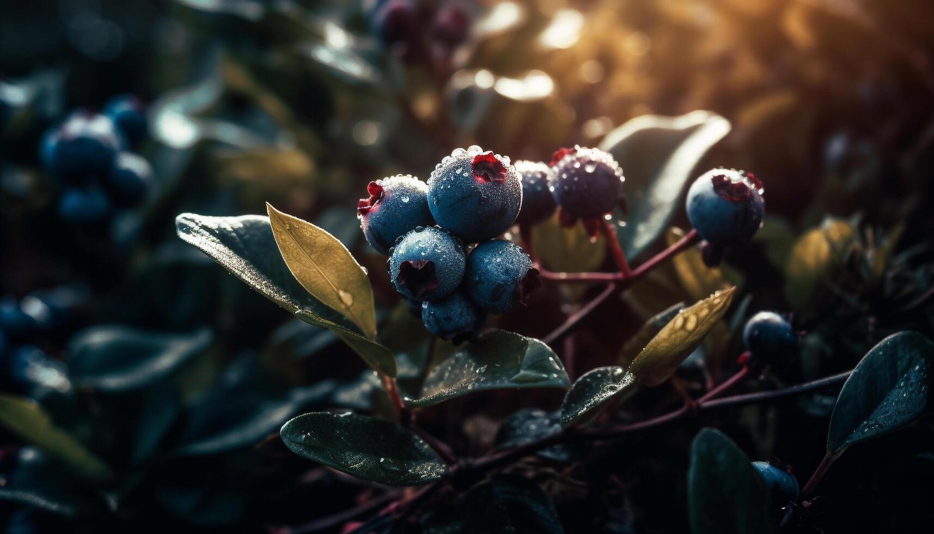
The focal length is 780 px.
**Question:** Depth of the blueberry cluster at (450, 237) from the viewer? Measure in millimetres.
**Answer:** 108 millimetres

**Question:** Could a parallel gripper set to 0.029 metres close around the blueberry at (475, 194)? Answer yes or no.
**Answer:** yes

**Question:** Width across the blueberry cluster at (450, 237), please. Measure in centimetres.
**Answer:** 2.4 centimetres

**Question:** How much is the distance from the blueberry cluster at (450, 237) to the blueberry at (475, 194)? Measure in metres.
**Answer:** 0.007 metres

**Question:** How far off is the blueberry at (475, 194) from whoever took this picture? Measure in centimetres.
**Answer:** 10.5 centimetres

